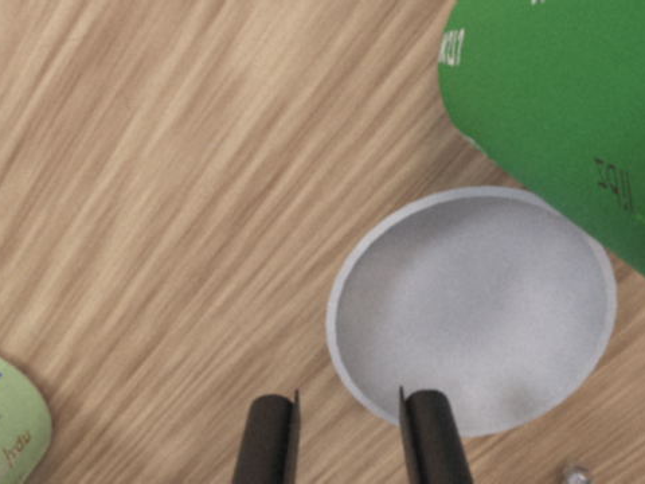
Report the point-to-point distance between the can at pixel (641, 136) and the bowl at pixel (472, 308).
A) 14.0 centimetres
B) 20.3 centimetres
A
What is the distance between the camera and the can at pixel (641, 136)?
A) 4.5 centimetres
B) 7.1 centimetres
A
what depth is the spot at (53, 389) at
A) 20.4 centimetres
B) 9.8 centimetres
A
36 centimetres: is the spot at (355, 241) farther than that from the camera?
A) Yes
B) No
B
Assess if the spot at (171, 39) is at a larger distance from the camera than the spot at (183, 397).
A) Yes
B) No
B
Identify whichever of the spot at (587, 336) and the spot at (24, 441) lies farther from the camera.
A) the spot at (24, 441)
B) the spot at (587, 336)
A
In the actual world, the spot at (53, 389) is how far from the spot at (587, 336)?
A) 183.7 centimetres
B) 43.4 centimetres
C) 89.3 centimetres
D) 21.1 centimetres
D
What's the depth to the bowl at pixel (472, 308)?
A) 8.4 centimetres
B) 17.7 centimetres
B
